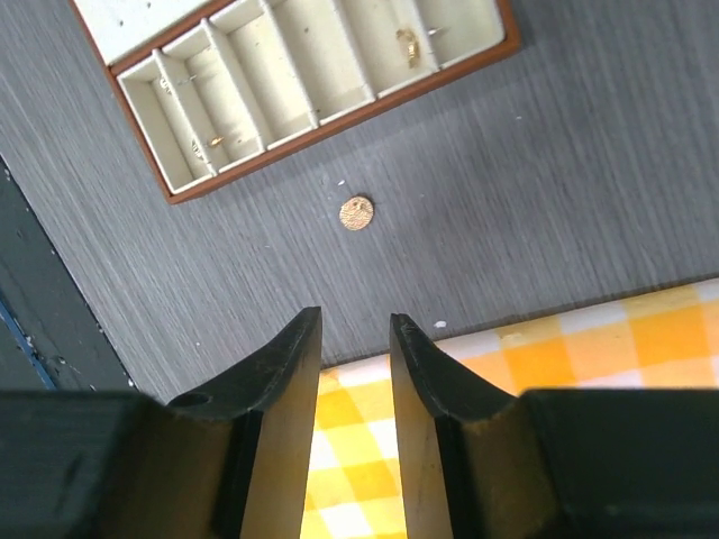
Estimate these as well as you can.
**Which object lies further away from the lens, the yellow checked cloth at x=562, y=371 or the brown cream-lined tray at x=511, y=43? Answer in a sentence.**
Measured from the camera, the farther of the yellow checked cloth at x=562, y=371 and the brown cream-lined tray at x=511, y=43 is the yellow checked cloth.

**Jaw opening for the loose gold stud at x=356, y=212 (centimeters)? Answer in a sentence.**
To grasp the loose gold stud at x=356, y=212, the gripper must open about 1.6 centimeters.

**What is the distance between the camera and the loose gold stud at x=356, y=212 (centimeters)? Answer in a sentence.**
The loose gold stud at x=356, y=212 is at a depth of 19.4 centimeters.

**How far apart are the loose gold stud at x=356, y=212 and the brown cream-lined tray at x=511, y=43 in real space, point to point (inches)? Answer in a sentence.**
Going straight from the loose gold stud at x=356, y=212 to the brown cream-lined tray at x=511, y=43 covers 3.4 inches.

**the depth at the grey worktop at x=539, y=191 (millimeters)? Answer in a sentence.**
From where the picture was taken, the grey worktop at x=539, y=191 is about 180 millimeters away.

